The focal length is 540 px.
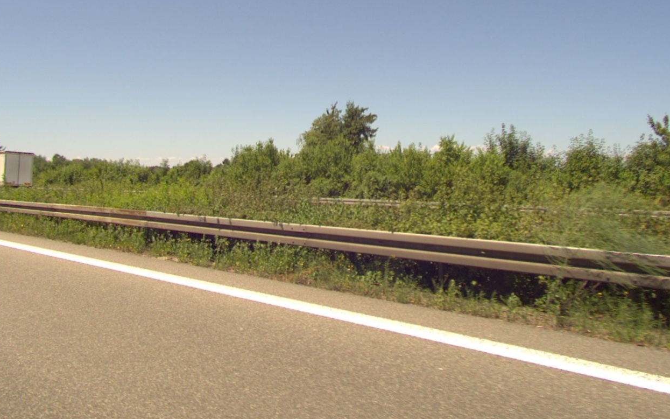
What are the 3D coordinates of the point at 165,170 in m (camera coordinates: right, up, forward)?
(-18.42, 4.11, 56.90)

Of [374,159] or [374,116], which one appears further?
[374,116]

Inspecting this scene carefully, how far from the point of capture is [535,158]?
33.6m

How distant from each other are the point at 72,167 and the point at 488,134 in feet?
185

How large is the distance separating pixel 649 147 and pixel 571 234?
27457 millimetres

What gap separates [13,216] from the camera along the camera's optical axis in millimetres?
13143

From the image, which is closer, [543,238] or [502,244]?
[502,244]

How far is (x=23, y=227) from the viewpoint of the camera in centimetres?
1274

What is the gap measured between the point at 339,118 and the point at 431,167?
26.5m

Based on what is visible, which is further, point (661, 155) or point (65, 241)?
point (661, 155)

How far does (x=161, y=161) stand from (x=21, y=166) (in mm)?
14500

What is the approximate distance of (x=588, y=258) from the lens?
214 inches

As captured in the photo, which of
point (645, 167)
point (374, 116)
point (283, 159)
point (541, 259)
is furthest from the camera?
point (374, 116)

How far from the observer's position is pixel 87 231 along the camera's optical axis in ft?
39.6

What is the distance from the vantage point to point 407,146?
3460 centimetres

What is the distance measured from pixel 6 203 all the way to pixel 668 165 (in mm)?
29795

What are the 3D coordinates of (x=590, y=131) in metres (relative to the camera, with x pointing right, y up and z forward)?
(14.34, 4.33, 31.18)

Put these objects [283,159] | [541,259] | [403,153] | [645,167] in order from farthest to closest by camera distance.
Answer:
1. [283,159]
2. [403,153]
3. [645,167]
4. [541,259]

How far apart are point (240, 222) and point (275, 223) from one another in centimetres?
71

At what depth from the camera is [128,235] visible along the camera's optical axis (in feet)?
36.1

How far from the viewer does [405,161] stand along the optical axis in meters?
35.2

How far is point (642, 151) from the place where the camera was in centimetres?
3040

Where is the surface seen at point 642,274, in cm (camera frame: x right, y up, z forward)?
(278, -57, 518)
